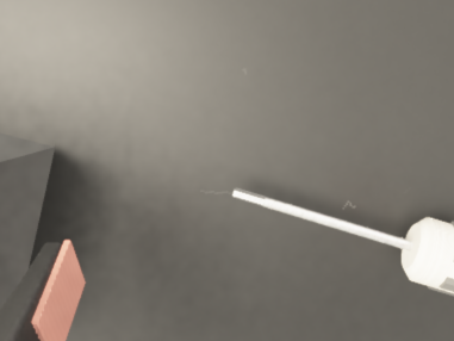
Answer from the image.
<question>What's the distance from my viewpoint to the spot at [239, 148]?</question>
<answer>From the lens, the spot at [239, 148] is about 0.178 metres away.</answer>
<question>What's the range from the camera to the spot at [192, 27]?</question>
<answer>Relative to the camera, the spot at [192, 27] sits at a depth of 0.174 metres.</answer>
<question>How far is it from the spot at [410, 15] over to the spot at [434, 7]?</question>
<answer>A straight line from the spot at [410, 15] to the spot at [434, 7] would be 0.008 metres long.</answer>
<question>Estimate depth: the spot at [274, 315].</question>
<answer>By my estimate, the spot at [274, 315] is 0.186 metres from the camera.</answer>
